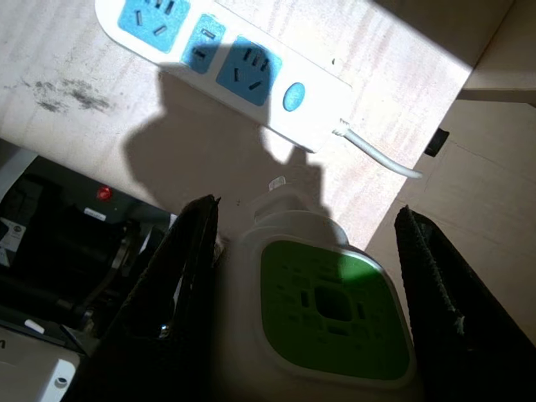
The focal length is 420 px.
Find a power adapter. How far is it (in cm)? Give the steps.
Pixel: (186, 34)
Opposite edges: (243, 113), (283, 44)
Apparent size = sqrt((283 - 243)^2 + (113 - 44)^2) = 80 px
Actual size ≈ 5.1 cm
Depth = focal length * actual size / apparent size = 420 * 5.1 / 80 = 26.8 cm
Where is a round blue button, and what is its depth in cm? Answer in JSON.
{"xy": [295, 94], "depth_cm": 27.9}
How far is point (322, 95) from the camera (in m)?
0.283
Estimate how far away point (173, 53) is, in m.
0.261
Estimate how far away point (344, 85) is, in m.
0.284
